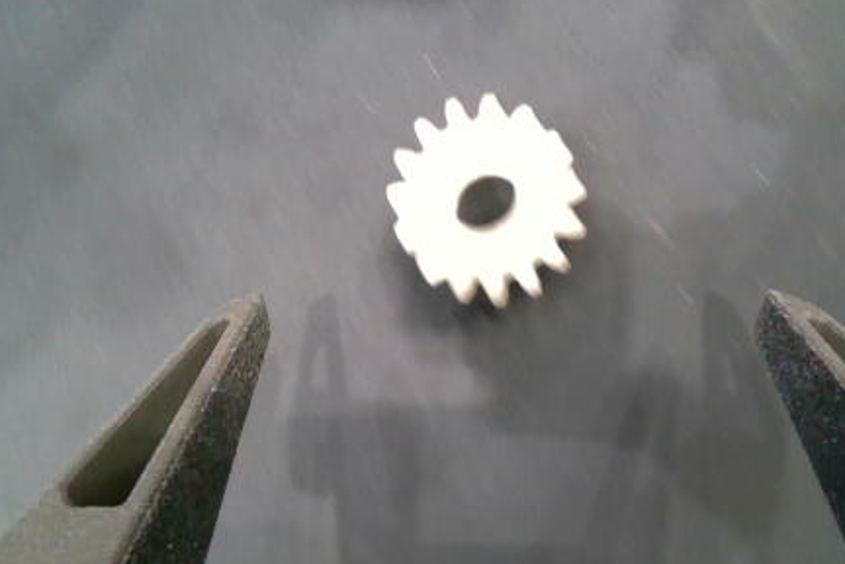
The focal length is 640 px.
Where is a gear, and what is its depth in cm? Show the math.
Position in the image: (488, 192)
Edge pixels: (409, 252), (566, 150)
Span in the image = sqrt((566 - 409)**2 + (252 - 150)**2) = 187 px
True span ~ 4.1 cm
Depth = focal length * true span / span in the image = 640 * 4.1 / 187 = 14.0 cm
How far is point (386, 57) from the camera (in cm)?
16.1
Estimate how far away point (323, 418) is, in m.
0.179
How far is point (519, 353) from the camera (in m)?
0.168
